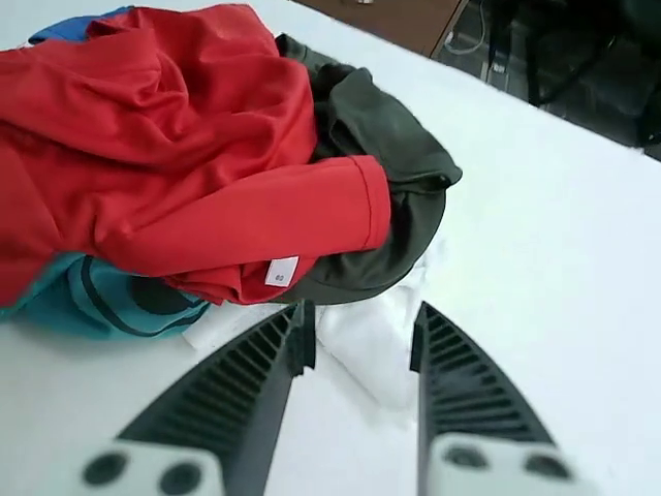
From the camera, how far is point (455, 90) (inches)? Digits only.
17.6
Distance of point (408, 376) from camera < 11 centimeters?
No
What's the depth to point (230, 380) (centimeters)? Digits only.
9.9
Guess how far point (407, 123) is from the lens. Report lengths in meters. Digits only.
0.329
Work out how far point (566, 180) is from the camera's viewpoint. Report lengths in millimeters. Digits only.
428
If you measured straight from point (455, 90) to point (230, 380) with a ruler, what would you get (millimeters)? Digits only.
413
